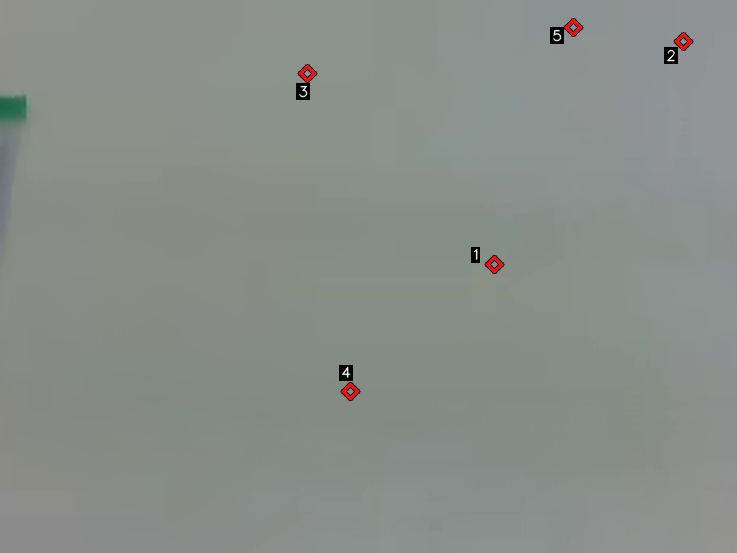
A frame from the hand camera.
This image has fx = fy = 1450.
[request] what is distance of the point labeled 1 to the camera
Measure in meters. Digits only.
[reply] 0.599
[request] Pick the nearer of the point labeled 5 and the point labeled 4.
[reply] point labeled 4
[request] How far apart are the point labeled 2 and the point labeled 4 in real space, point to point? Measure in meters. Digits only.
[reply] 0.232
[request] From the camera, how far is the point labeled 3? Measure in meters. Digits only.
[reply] 0.646
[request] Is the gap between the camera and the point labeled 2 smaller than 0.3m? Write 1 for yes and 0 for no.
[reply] 0
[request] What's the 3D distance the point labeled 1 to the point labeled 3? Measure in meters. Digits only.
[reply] 0.125
